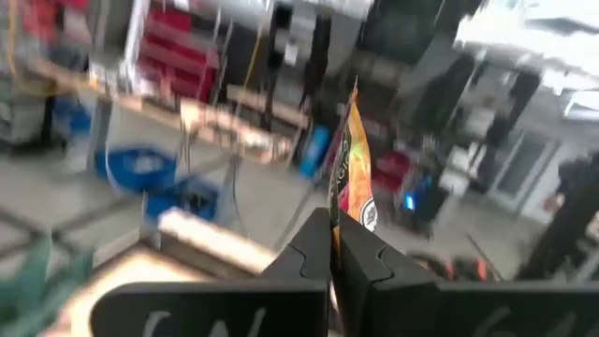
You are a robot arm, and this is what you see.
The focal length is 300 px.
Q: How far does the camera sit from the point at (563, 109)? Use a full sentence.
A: Relative to the camera, the point at (563, 109) sits at a depth of 393.2 cm.
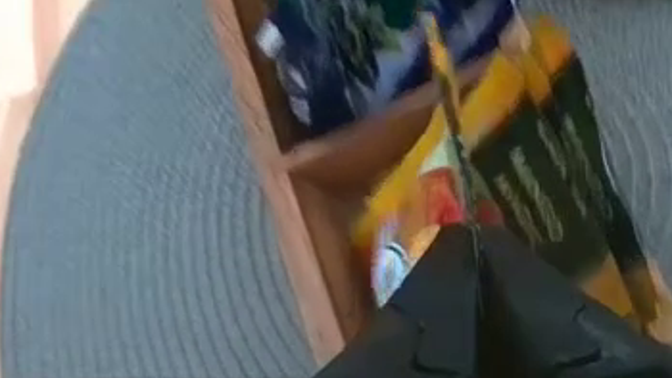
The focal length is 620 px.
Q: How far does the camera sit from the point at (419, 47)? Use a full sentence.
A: Relative to the camera, the point at (419, 47) sits at a depth of 15.8 cm.
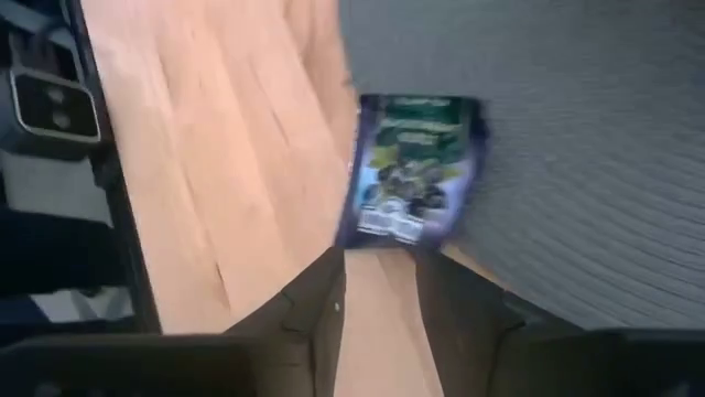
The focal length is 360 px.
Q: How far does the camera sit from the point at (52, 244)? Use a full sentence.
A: Relative to the camera, the point at (52, 244) sits at a depth of 23.8 cm.
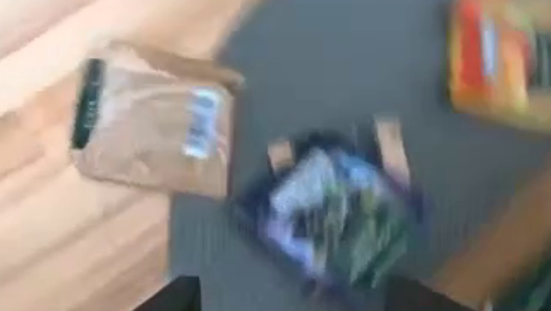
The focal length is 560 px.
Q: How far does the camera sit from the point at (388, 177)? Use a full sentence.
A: Relative to the camera, the point at (388, 177) sits at a depth of 26.4 cm.
